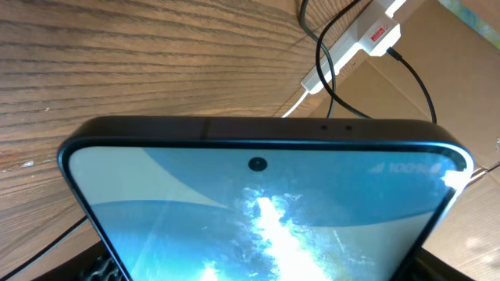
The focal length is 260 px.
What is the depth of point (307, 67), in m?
0.375
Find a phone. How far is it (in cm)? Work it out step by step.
Location: (224, 198)
Opposite edges: (77, 197), (453, 201)
Span in pixels = √((453 - 77)² + (201 - 197)²) = 376 px
True span ≈ 8.2 cm
Distance from the camera = focal length × true span / span in pixels = 260 × 8.2 / 376 = 5.7 cm
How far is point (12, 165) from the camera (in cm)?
13.2
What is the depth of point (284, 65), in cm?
30.4
